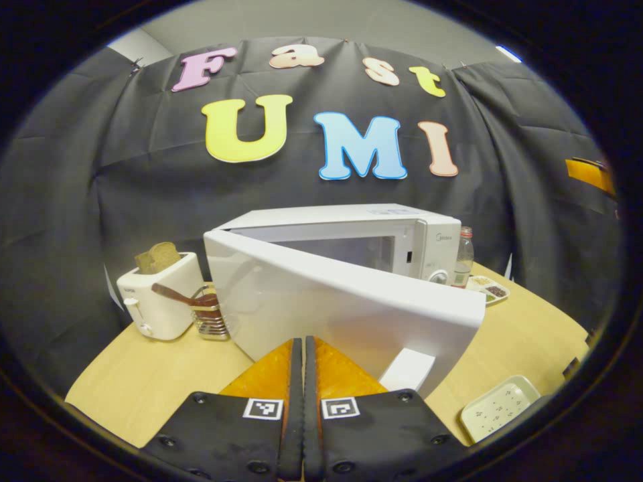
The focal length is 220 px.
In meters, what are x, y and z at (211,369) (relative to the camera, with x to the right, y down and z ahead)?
(-0.204, 0.281, 0.298)

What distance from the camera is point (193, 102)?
57.5 centimetres

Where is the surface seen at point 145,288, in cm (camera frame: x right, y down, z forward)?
(-35.1, 10.9, 31.1)

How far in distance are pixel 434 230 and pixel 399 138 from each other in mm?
659

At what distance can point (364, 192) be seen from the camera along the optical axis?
0.802 meters

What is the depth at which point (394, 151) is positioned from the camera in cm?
77.1

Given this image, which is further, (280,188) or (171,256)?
(280,188)

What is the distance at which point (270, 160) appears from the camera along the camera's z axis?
70.5 centimetres

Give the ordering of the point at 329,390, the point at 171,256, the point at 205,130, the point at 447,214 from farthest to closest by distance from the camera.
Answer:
1. the point at 447,214
2. the point at 205,130
3. the point at 171,256
4. the point at 329,390

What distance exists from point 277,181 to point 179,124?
49.5 cm

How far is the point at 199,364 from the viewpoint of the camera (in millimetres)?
306

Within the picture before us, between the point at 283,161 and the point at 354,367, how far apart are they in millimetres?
759

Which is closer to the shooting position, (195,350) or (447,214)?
(195,350)

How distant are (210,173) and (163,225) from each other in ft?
0.940

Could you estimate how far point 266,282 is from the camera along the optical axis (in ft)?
0.636

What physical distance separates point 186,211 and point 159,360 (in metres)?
0.578

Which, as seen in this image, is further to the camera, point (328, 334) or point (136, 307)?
point (136, 307)

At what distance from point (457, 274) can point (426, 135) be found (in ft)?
2.422

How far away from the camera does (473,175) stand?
815 mm

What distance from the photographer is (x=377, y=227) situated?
1.166 ft

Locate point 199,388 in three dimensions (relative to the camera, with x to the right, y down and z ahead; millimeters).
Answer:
(-206, 296, 242)

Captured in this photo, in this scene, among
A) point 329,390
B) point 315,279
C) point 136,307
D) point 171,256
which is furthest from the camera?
point 171,256

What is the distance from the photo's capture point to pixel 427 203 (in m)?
0.823
